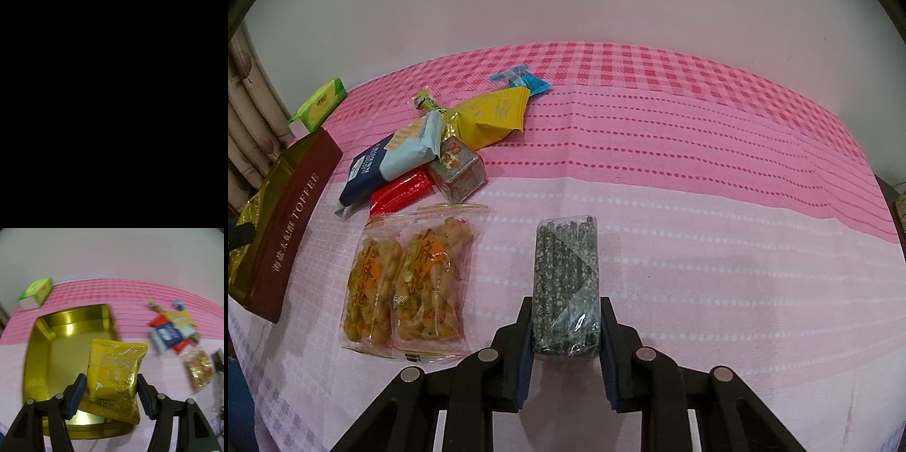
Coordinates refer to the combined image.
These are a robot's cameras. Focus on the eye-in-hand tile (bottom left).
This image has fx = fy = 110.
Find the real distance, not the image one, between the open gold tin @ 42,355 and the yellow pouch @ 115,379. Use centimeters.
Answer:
18.7 cm.
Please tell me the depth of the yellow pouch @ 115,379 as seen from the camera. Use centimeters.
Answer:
10.2 cm.
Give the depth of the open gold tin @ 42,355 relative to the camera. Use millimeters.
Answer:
201 mm.
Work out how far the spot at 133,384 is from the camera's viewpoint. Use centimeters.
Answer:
9.9 cm.
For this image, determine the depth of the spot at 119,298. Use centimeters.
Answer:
30.8 cm.
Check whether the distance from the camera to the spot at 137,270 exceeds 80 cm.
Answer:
No.
